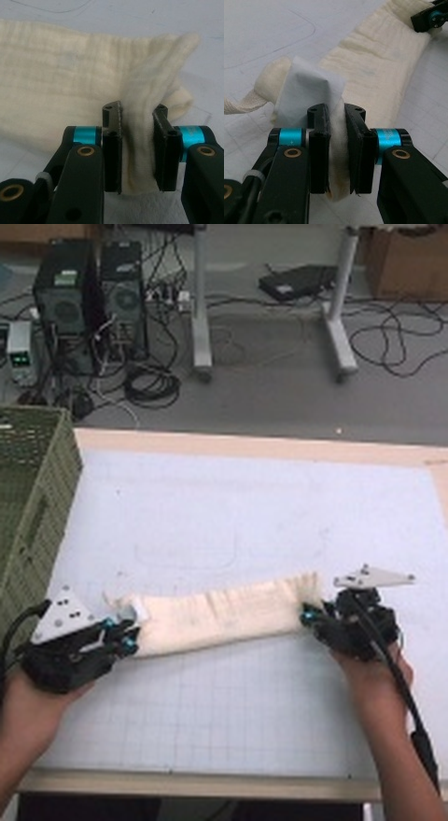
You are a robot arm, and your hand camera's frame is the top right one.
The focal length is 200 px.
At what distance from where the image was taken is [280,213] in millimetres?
51

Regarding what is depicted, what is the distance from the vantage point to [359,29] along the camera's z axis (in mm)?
228

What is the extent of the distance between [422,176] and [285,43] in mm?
202

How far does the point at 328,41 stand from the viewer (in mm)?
236

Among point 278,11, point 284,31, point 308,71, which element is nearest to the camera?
point 308,71

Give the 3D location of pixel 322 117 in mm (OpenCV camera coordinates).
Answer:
(-6, 2, 92)

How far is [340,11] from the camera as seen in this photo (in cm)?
29.6

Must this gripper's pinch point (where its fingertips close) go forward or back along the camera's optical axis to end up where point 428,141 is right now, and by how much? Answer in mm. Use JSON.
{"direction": "forward", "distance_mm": 50}

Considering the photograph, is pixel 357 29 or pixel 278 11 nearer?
pixel 357 29

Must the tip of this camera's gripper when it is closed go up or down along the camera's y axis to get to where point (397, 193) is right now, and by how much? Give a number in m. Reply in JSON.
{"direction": "down", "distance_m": 0.019}

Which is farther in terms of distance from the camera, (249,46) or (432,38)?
(432,38)

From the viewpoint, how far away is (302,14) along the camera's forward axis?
27.4 cm

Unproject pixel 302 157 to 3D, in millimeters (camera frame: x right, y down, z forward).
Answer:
(-11, 15, 67)

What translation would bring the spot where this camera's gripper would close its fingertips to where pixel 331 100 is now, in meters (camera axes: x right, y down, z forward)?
(-0.001, -0.013, 0.003)

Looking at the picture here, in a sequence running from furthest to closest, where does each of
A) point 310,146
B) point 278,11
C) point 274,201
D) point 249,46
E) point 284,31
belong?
point 278,11 > point 284,31 > point 249,46 > point 310,146 > point 274,201

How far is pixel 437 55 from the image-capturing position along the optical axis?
25.1 cm

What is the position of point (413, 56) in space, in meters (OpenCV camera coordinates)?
(0.082, -0.060, 0.227)

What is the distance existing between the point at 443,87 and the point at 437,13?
0.096 m

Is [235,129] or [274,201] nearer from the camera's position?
[274,201]

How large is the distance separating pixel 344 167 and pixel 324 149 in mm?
25

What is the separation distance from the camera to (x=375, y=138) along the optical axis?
0.079m

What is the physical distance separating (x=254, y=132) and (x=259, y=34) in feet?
0.453

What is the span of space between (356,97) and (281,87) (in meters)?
0.074

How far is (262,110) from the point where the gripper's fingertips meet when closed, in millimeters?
71

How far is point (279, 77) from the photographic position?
4.92 inches

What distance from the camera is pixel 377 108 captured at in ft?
0.555

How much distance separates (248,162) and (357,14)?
0.260m
